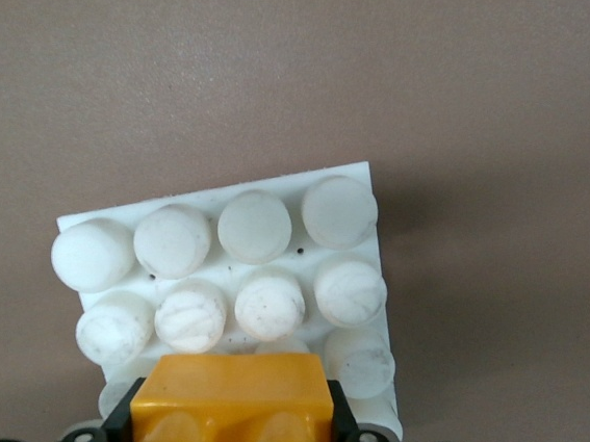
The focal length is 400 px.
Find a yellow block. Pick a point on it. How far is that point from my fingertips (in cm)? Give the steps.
Where the fingertips would meet: at (237, 397), depth ≈ 16.4 cm
Yellow block: at (242, 421), depth ≈ 11.4 cm
Ahead = object depth − fingertip depth = 11.4 − 16.4 = -5.0 cm
Right of the fingertips ≈ 0.5 cm
Down from the fingertips ≈ -1.2 cm
Straight-line distance = √(ahead² + right² + down²) = √((-5.0)² + 0.5² + (-1.2)²) = 5.2 cm
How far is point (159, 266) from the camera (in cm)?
14.2
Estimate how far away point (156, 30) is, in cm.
14.7
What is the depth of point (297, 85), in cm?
15.2
